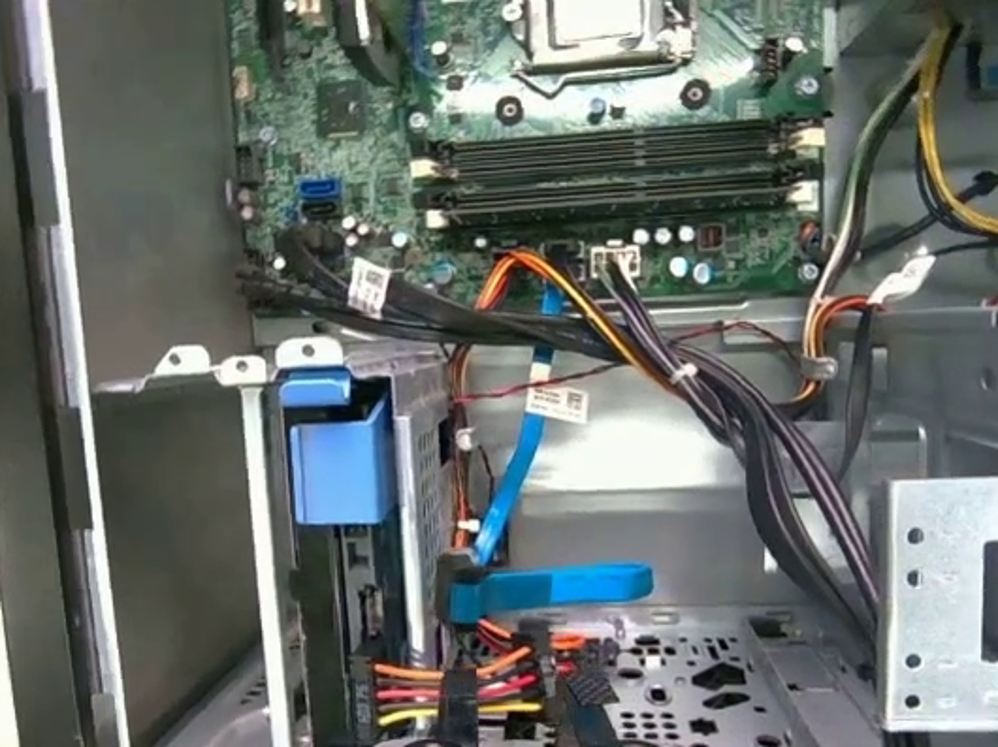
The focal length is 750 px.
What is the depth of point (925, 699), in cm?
17.4
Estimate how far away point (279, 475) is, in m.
0.202
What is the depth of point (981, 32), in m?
0.282
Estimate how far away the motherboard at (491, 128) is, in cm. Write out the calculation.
Actual size ≈ 24.2 cm
Edges: (236, 128), (821, 128)
Size in the image = 821 − 236 = 585 px
Depth = focal length × actual size / size in the image = 750 × 24.2 / 585 = 31.0 cm
